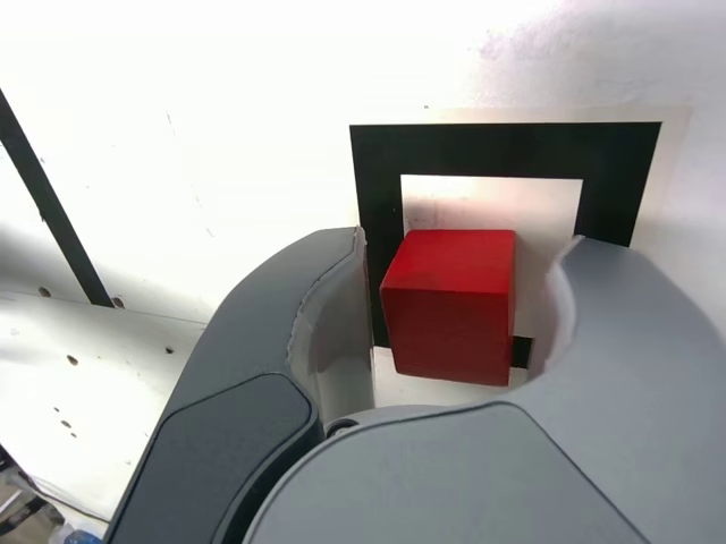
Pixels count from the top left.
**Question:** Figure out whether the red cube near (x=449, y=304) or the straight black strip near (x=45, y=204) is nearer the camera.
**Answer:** The red cube.

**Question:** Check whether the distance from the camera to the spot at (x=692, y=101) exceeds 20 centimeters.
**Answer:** No.

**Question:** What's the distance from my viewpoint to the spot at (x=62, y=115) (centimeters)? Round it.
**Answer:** Approximately 20 centimeters.

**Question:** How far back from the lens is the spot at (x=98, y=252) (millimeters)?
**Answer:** Approximately 247 millimeters.

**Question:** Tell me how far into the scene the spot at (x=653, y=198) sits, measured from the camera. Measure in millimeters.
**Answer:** Approximately 140 millimeters.

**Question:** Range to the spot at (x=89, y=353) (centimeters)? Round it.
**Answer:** Approximately 31 centimeters.

